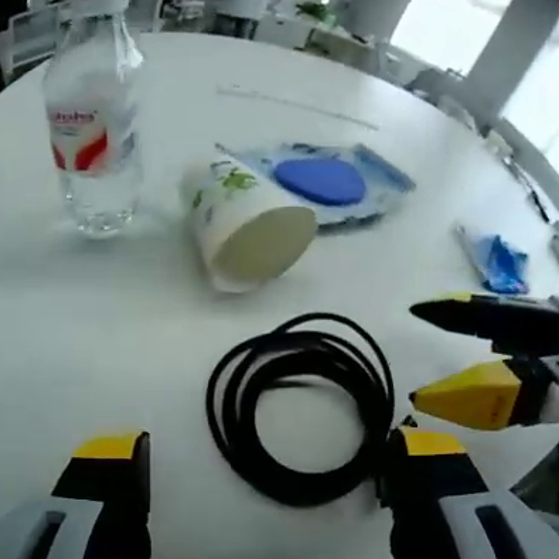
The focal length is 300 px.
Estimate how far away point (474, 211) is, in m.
0.398
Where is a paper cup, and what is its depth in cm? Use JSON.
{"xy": [254, 229], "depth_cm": 16.0}
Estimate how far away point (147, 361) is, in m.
0.162
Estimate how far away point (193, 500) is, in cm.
13.0
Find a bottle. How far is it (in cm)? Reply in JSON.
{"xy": [91, 77], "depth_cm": 9.5}
